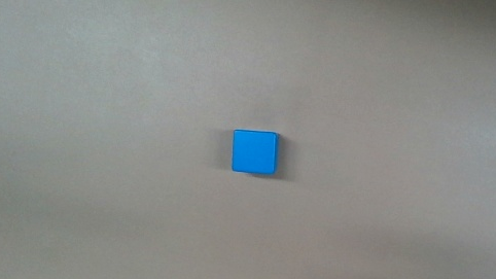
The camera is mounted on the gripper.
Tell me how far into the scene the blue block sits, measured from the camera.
46.4 cm
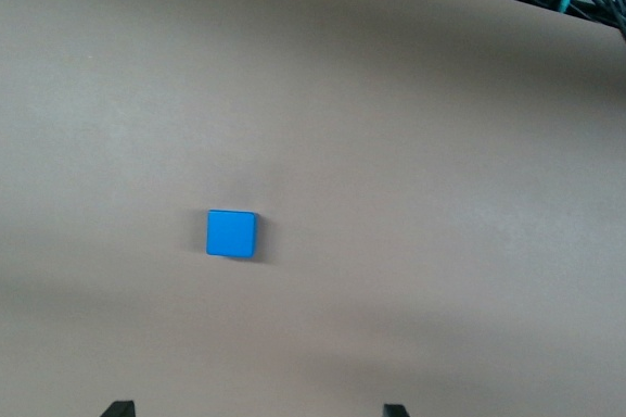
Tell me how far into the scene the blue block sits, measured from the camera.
45.4 cm
